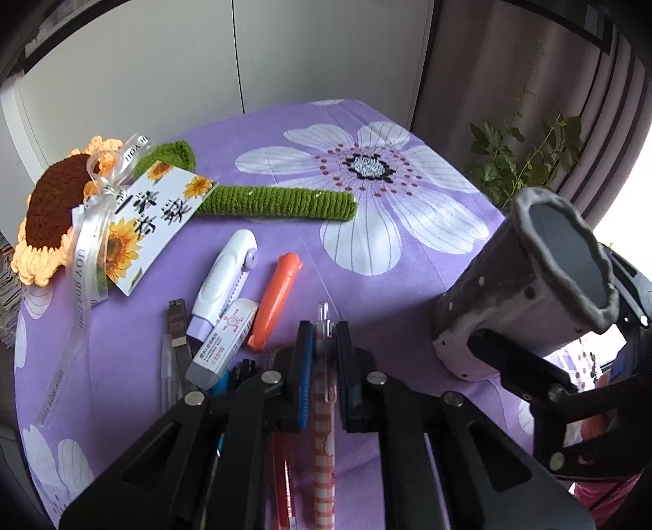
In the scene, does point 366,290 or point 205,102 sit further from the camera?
point 205,102

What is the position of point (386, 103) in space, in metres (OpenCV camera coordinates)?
(0.176, -0.488, 0.619)

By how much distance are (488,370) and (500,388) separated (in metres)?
0.038

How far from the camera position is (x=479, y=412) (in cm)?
5.6

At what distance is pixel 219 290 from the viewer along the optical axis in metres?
0.131

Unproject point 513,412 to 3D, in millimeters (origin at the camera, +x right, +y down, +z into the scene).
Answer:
(123, 96, 109)

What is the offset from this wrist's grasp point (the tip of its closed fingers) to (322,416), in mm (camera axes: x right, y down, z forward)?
(-2, 36, -27)

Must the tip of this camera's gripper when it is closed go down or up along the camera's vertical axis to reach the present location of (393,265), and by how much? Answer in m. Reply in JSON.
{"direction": "up", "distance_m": 0.036}

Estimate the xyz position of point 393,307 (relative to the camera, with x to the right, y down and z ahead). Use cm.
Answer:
(4.2, 2.6, 15.4)

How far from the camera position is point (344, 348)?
9.7 cm

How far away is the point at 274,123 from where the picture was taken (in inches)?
11.62

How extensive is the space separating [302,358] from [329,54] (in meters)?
0.640

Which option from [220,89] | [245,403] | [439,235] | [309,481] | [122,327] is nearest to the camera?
[245,403]

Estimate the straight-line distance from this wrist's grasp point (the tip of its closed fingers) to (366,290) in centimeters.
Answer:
4.3

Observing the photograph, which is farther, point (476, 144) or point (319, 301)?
point (476, 144)

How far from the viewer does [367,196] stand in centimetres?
21.2

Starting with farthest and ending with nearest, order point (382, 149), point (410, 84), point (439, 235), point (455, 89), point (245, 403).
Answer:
point (410, 84)
point (455, 89)
point (382, 149)
point (439, 235)
point (245, 403)

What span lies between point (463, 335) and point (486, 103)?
0.703 metres

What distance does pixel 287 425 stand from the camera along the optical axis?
66 millimetres

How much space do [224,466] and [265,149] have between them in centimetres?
28.1

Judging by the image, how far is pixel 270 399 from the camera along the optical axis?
7.3 cm

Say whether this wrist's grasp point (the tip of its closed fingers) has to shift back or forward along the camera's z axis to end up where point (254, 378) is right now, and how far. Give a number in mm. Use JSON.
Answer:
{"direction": "back", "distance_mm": 54}

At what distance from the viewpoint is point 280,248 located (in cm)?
17.6

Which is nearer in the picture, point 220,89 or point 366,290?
point 366,290

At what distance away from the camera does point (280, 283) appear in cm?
15.0

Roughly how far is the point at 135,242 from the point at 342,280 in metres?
0.153

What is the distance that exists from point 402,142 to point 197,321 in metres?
0.290
